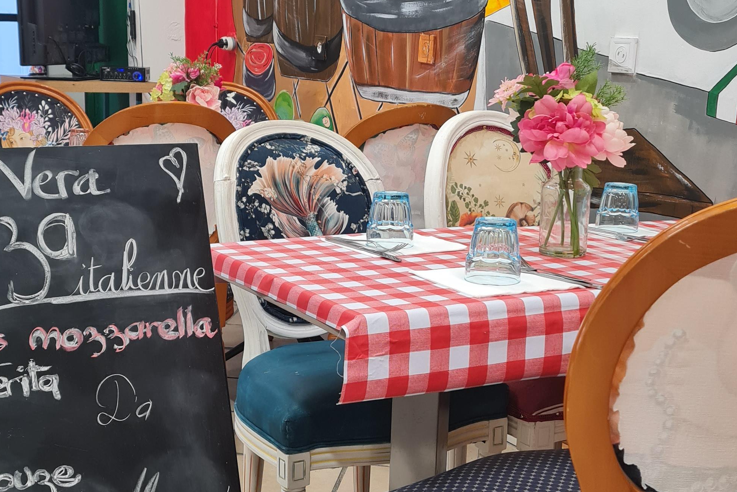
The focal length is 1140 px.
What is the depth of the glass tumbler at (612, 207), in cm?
232.6
